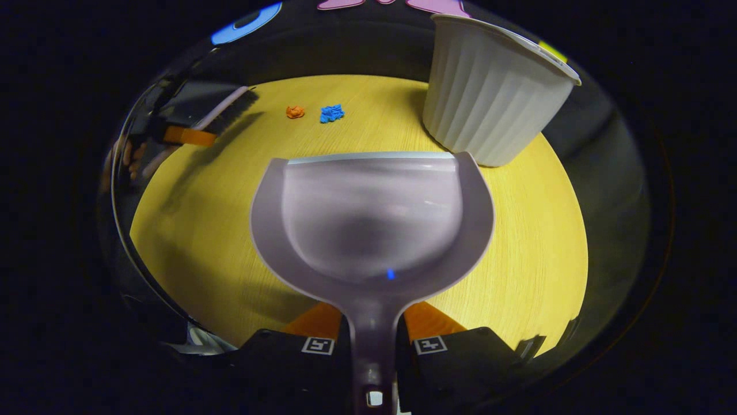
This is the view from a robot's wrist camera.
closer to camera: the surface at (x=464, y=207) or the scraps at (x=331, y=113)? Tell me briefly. The surface at (x=464, y=207) is closest.
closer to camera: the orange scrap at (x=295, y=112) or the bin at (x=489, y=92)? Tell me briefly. The bin is closest.
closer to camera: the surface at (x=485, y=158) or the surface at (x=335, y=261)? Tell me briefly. The surface at (x=335, y=261) is closest.
